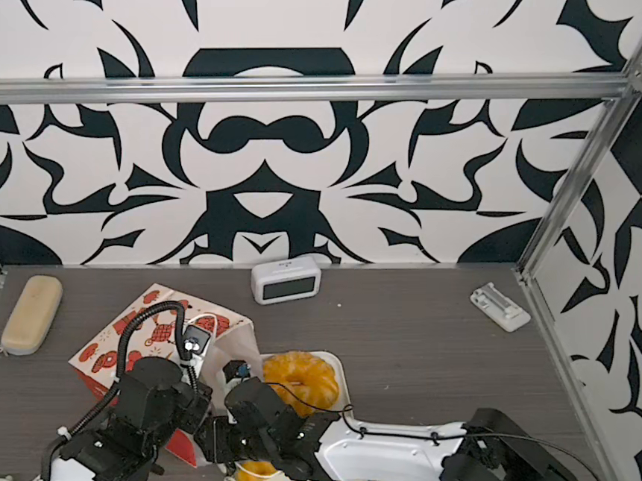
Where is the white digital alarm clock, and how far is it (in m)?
(300, 280), 1.114 m
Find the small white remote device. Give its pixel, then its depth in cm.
(505, 312), 113.5 cm
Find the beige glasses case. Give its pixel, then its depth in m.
(34, 312), 1.108 m
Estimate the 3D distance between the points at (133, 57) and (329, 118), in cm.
35.4
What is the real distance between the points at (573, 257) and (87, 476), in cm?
103.4
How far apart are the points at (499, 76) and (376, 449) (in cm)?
72.9
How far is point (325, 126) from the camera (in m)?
1.034
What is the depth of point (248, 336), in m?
0.876
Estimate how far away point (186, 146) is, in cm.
105.7
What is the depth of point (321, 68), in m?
0.951
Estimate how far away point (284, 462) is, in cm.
68.9
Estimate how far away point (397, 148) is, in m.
1.069
